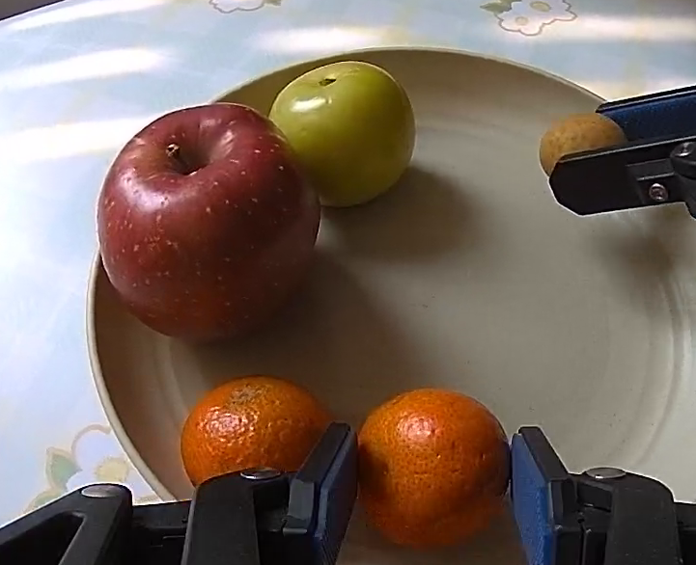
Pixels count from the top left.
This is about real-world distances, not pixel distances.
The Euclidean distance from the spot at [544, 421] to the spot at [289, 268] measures 0.086 m.
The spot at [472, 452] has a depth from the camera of 0.148 m.
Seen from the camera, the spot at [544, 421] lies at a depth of 0.203 m.
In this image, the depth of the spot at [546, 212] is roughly 0.247 m.
